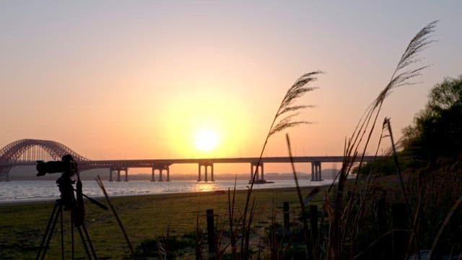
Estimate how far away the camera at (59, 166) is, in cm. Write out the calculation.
Endpoints: (36, 166), (77, 164)
Actual size: about 19.0 cm
Size in pixels = sqrt((77 - 36)^2 + (166 - 164)^2) = 41 px
Focal length: about 550 px
Distance from the camera = focal length * actual size / size in pixels = 550 * 19.0 / 41 = 254.9 cm
